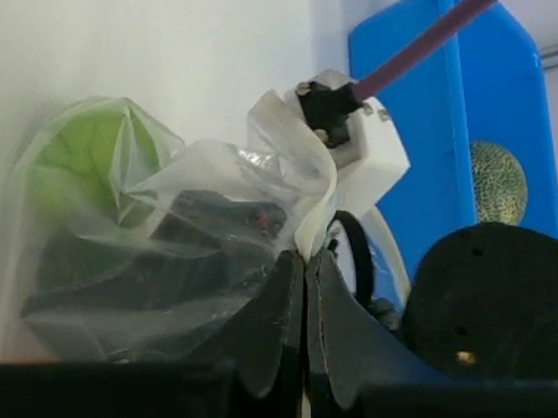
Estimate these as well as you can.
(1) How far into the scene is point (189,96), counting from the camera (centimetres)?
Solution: That's 41.3 cm.
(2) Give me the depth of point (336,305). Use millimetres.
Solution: Somewhere near 104 mm.
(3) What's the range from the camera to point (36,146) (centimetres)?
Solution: 31.1 cm or so.
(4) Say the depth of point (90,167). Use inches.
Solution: 12.2 in from the camera.
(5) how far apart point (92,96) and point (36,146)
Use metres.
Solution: ~0.056 m
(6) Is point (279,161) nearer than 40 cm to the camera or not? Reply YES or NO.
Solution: YES
